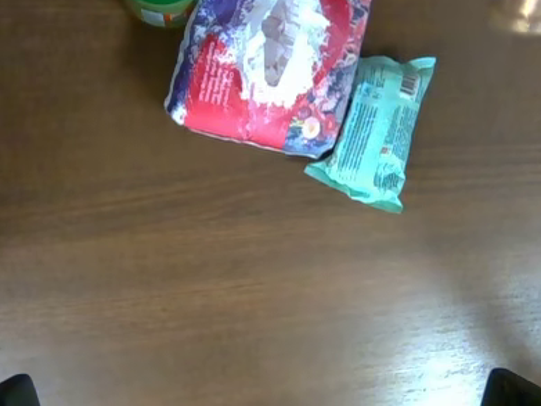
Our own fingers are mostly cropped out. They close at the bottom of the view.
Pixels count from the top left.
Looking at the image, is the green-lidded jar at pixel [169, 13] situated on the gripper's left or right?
left
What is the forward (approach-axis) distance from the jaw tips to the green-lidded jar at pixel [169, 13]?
around 27.6cm
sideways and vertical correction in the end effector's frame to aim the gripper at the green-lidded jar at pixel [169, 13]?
6.7cm left, 7.6cm up
